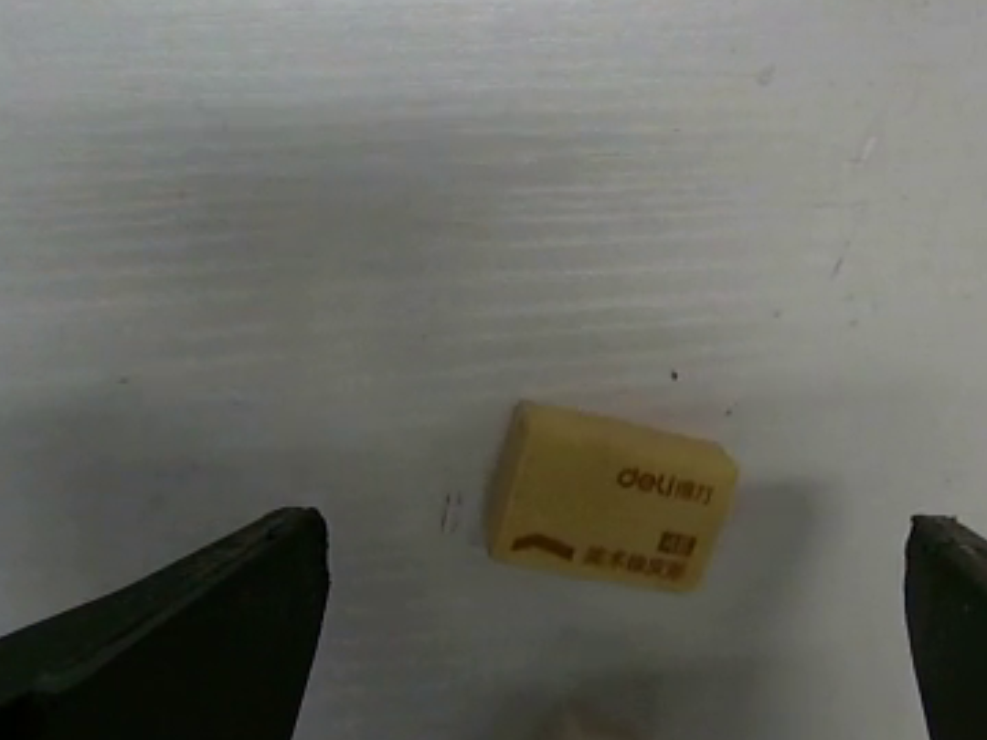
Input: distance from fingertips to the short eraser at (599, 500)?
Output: 0.7 centimeters
